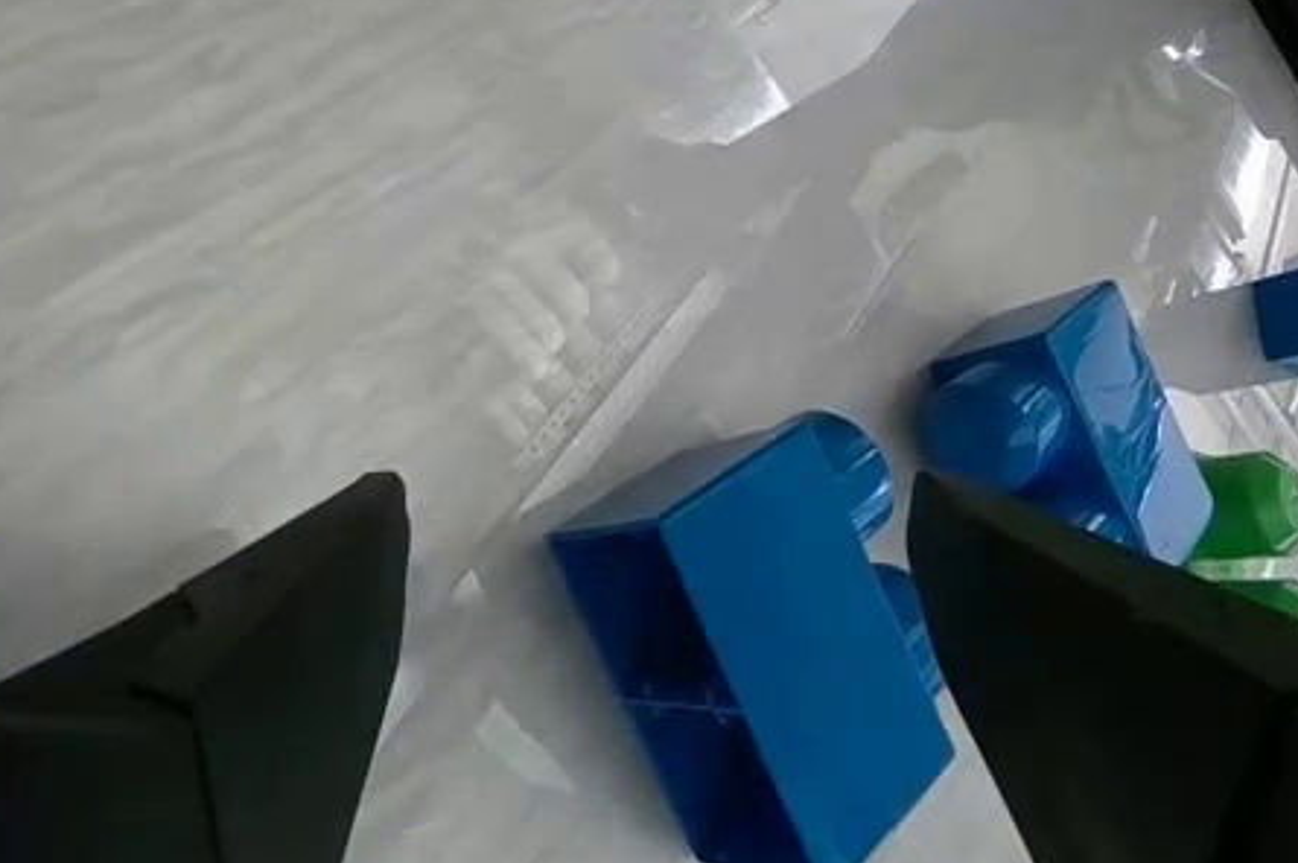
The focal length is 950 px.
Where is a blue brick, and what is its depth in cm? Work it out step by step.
Pixel: (780, 637)
Edge pixels: (640, 731), (892, 610)
Span in the image = √((892 − 640)² + (731 − 610)²) = 280 px
Actual span ≈ 4.7 cm
Distance from the camera = focal length × actual span ÷ span in the image = 950 × 4.7 ÷ 280 = 15.9 cm
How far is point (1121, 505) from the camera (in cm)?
20.8
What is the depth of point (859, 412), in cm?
21.4
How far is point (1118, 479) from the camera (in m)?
0.209
